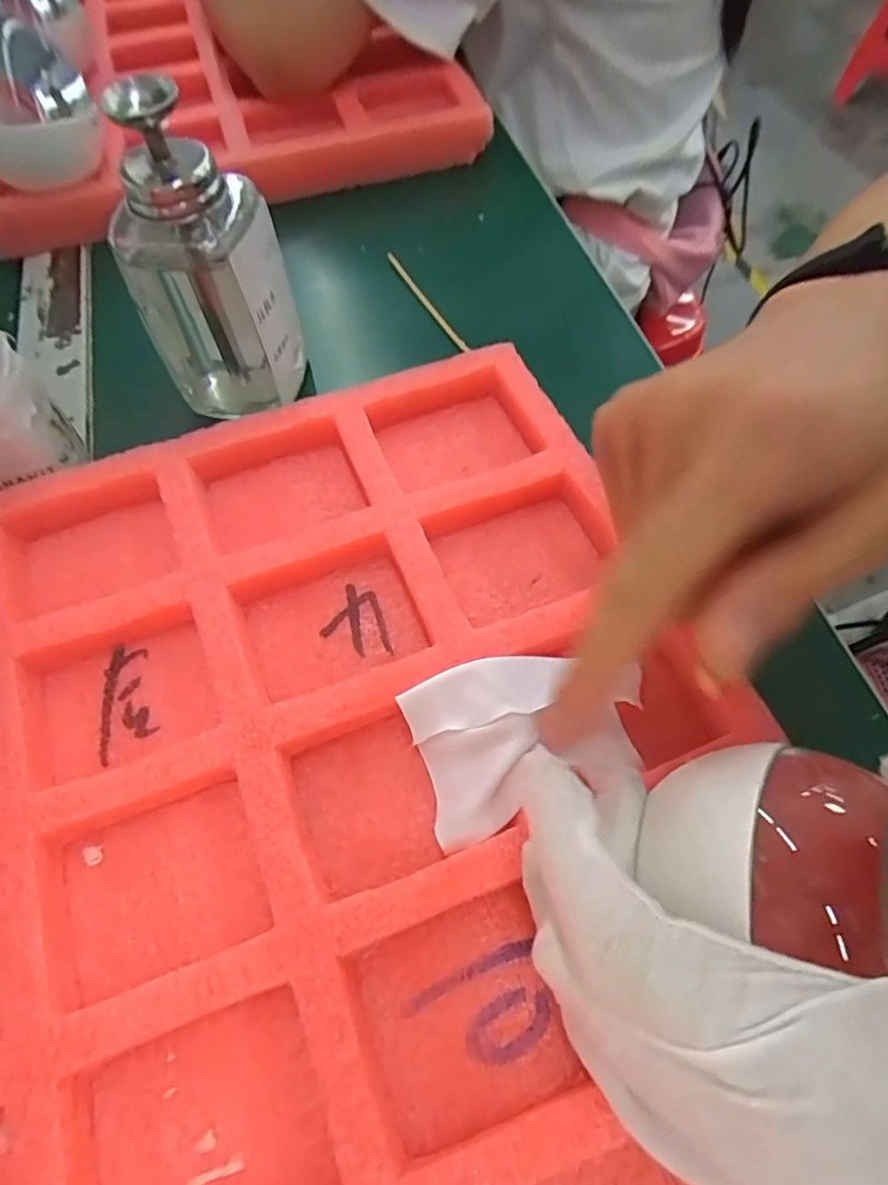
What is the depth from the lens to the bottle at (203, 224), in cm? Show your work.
Edges: (138, 74), (251, 415)
True size across the line of sight ≈ 16.0 cm
Size in the image = √((251 - 138)² + (415 - 74)²) = 359 px
Focal length ≈ 600 px
Distance = focal length × true size / size in the image = 600 × 16.0 / 359 = 26.7 cm
